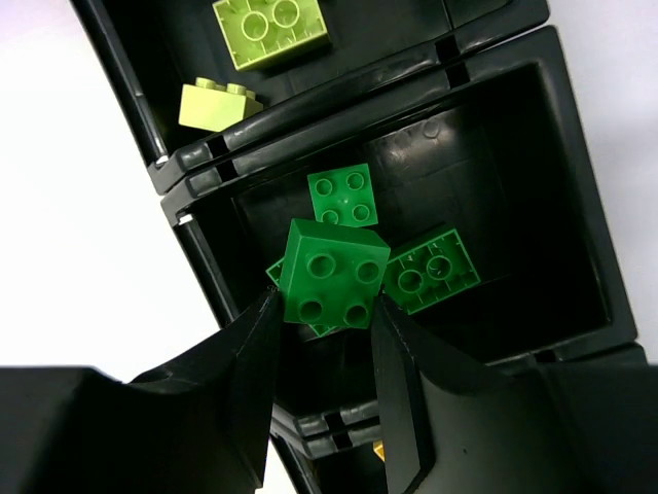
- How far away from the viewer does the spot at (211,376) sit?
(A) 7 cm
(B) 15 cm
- (A)
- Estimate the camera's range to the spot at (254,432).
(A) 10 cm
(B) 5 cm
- (A)
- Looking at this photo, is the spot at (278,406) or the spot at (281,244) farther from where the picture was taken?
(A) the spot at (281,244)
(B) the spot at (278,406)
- (A)
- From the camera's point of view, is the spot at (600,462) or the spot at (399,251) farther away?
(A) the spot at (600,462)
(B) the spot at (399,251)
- (B)
